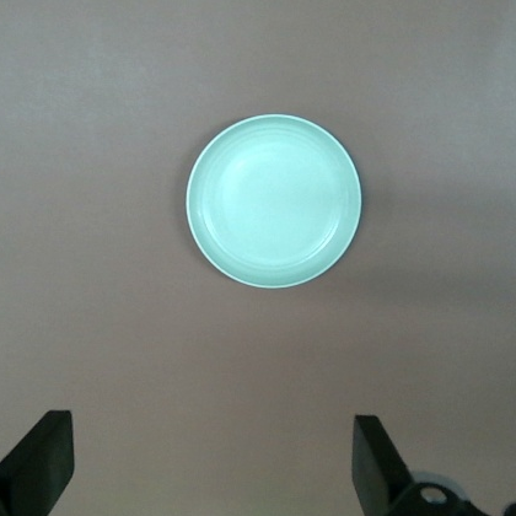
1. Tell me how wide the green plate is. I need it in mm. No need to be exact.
approx. 201 mm
